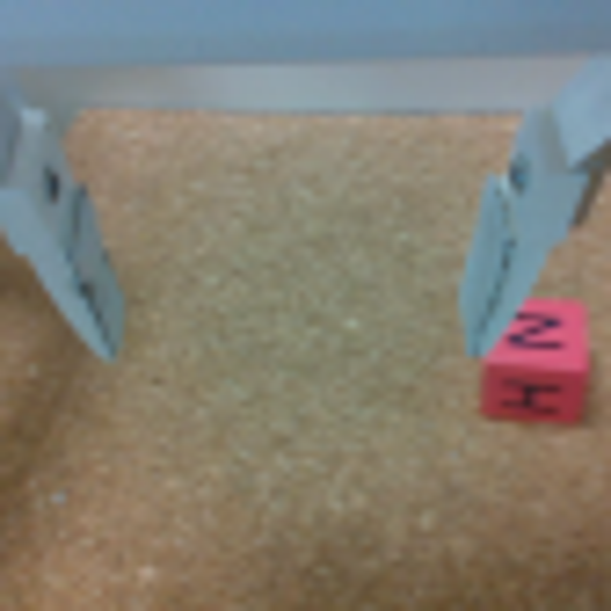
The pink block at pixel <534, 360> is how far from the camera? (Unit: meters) 0.276 meters
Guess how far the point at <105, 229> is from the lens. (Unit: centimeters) 39.6 centimeters
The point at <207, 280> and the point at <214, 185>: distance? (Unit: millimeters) 69 millimeters
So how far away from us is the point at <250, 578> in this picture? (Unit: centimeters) 26.8 centimeters
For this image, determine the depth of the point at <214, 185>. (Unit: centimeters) 41.0 centimeters
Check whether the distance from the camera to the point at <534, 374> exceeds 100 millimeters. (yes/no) yes
